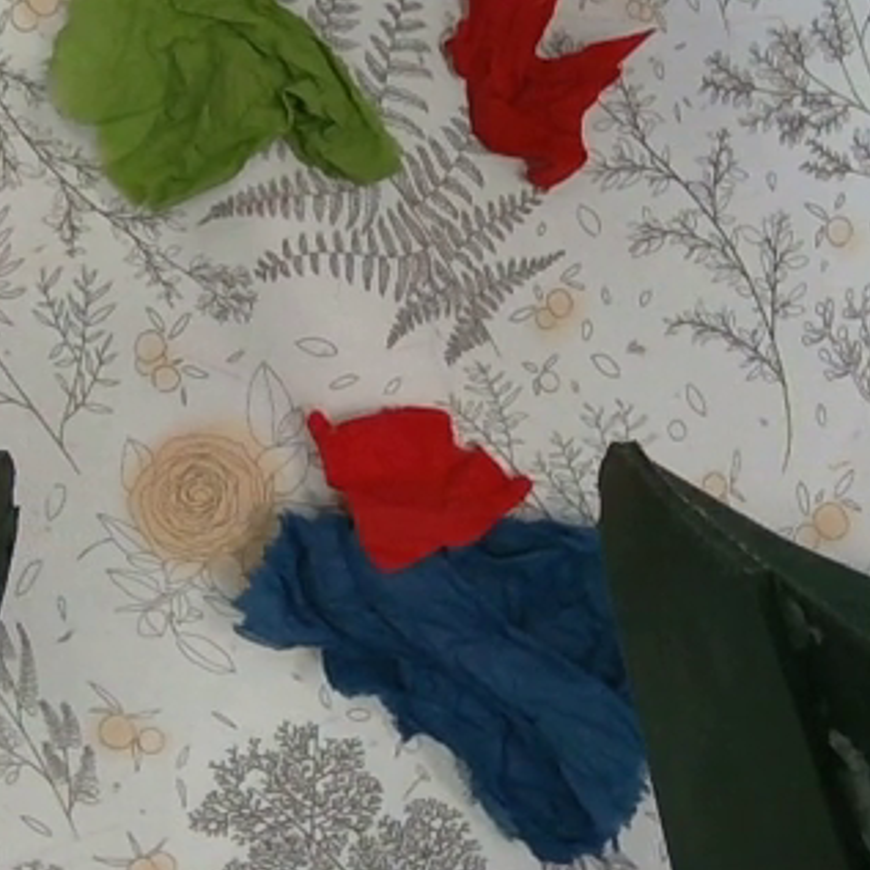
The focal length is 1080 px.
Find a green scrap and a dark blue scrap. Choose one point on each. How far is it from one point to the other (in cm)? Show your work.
Green scrap: at (185, 59), depth ~ 29.9 cm
Dark blue scrap: at (484, 643), depth ~ 31.4 cm
Difference in the image plane ~ 18.7 cm
Depth difference = 31.4 - 29.9 = 1.5 cm
Distance = sqrt(difference in the image plane**2 + depth difference**2) = sqrt(18.7**2 + 1.5**2) = 18.8 cm
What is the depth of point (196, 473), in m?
0.326
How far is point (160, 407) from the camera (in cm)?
32.3
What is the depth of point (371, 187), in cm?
32.3
